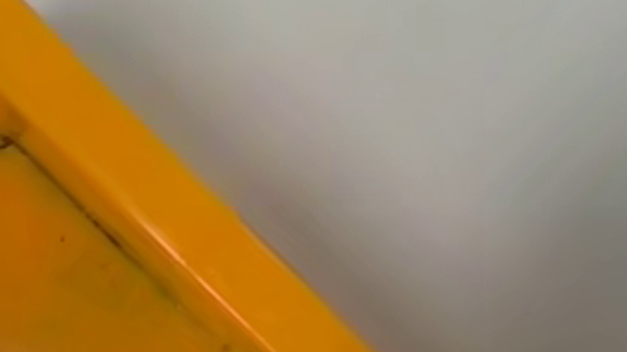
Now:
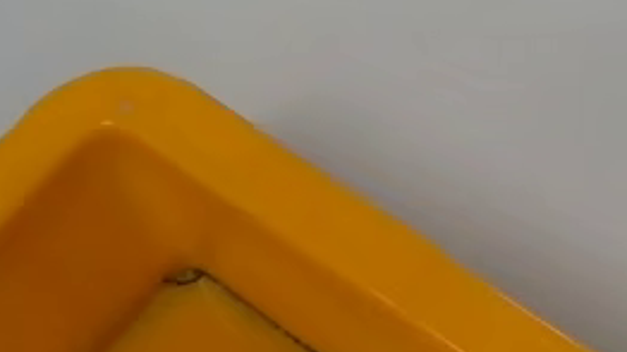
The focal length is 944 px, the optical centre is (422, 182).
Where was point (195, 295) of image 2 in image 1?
[1, 162]
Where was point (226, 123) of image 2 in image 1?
[42, 41]
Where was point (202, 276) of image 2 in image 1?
[10, 144]
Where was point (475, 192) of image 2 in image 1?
[297, 104]
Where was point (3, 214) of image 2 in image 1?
out of view
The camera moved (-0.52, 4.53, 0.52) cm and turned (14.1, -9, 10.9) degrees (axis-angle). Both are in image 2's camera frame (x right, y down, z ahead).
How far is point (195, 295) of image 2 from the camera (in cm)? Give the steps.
Same point in image 1: (1, 162)
Lens distortion: small
Corrected for the turn = (1, 162) rotated by (-14.1, 9, -10.9) degrees = (183, 457)
Disparity in y = 457 - 295 = 162 px
Pixels from centre = 457 - 182 = 275 px
Depth = (focal length · move down - pixels from centre · move ahead) / disparity = (944 · 4.53 - 275 · 0.52) / 162 = (4276.32 - 143) / 162 = 4133.32 / 162 = 25.5 cm
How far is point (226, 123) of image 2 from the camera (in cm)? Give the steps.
Same point in image 1: (42, 41)
Lens distortion: small
Corrected for the turn = (42, 41) rotated by (-14.1, 9, -10.9) degrees = (207, 332)
Disparity in y = 332 - 123 = 209 px
Pixels from centre = 332 - 182 = 150 px
Depth = (focal length · move down - pixels from centre · move ahead) / disparity = (944 · 4.53 - 150 · 0.52) / 209 = (4276.32 - 78) / 209 = 4198.32 / 209 = 20.1 cm
